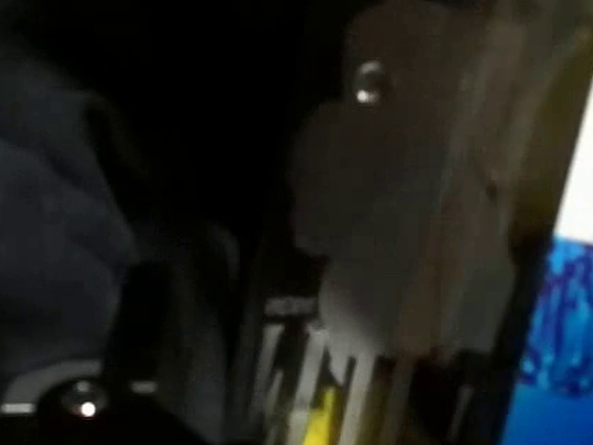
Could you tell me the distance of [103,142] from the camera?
6.17 inches

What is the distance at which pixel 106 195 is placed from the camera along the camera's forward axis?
155 millimetres

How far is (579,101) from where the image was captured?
127 mm

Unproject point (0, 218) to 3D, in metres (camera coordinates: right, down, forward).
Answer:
(-0.039, -0.001, 0.133)

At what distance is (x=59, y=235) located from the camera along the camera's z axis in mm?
142

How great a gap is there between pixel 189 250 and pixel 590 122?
2.69 inches

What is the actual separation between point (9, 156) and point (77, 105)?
0.023m

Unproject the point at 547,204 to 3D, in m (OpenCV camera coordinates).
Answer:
(0.031, -0.002, 0.129)

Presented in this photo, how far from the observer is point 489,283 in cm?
13.3

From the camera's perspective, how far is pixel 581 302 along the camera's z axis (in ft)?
0.432

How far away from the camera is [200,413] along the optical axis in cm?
16.4

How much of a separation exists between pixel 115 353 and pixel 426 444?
0.043 metres

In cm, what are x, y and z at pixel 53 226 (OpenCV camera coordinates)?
(-3.4, 0.1, 14.1)

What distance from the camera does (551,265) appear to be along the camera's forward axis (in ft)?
0.424

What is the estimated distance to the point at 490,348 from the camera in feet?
0.436
